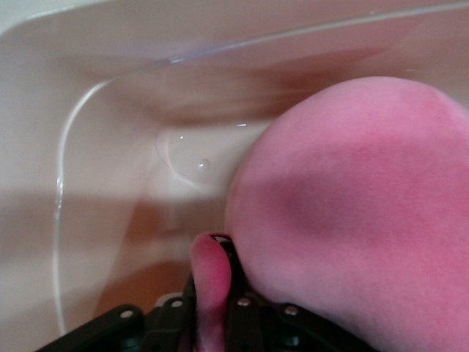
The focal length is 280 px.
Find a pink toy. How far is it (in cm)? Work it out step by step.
Location: (347, 212)
Edges: (347, 81), (347, 328)
Apparent span = 328 − 81 = 247 px
Physical span ≈ 10.2 cm
Depth = focal length × physical span ÷ apparent span = 280 × 10.2 ÷ 247 = 11.6 cm
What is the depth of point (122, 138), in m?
0.185
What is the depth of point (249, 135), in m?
0.213
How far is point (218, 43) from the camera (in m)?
0.112
